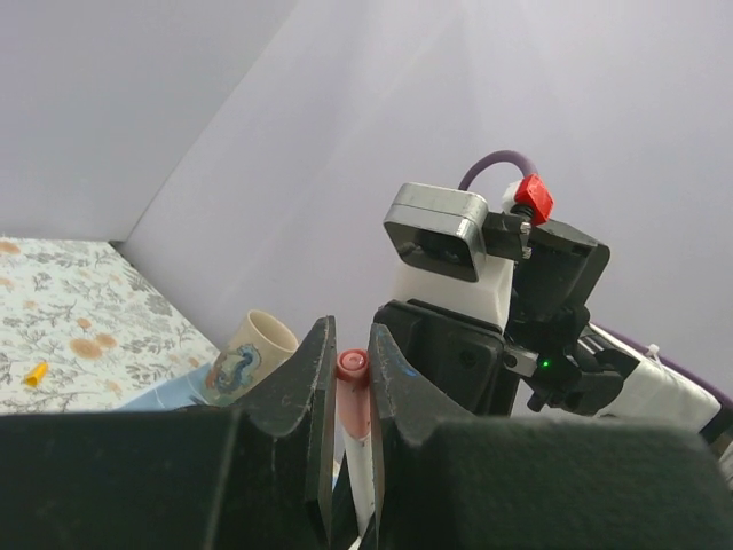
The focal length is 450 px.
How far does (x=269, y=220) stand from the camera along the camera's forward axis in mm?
851

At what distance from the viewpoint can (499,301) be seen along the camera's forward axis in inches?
8.23

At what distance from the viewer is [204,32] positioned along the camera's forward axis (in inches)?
27.50

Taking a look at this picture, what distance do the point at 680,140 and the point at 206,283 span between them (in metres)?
0.85

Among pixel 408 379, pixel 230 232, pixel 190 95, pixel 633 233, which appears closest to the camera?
pixel 408 379

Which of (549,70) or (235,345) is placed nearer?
(235,345)

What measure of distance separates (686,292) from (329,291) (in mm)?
584

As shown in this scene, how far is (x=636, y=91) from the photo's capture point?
0.70m

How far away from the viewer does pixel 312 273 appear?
83.4 centimetres

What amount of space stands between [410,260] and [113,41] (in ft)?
1.95

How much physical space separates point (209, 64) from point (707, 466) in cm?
85.8

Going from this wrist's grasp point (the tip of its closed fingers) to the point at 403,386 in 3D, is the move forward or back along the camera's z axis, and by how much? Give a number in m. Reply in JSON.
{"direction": "back", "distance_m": 0.059}

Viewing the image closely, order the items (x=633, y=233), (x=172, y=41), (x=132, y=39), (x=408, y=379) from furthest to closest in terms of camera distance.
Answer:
(x=633, y=233)
(x=172, y=41)
(x=132, y=39)
(x=408, y=379)

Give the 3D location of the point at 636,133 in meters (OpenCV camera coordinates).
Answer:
(0.443, -0.231, 0.706)

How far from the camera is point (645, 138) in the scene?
0.70 metres

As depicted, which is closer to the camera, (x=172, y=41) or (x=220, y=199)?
(x=172, y=41)

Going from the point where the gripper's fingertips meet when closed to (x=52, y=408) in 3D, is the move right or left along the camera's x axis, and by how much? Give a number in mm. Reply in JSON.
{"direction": "left", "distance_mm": 319}

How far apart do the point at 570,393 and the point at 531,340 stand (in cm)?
4.6

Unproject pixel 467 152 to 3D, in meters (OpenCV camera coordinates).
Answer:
(0.189, -0.216, 0.769)

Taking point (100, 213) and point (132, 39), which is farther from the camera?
point (100, 213)

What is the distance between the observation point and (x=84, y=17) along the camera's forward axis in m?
0.54

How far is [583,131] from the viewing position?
2.374 feet

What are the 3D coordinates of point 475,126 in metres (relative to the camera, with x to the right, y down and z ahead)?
(0.202, -0.260, 0.764)

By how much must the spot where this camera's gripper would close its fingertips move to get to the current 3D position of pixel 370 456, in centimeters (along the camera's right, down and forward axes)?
(0.6, 4.4, 0.6)

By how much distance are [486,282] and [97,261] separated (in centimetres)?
74.0

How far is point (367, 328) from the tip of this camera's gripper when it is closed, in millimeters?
667

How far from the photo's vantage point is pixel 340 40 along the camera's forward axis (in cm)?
81.4
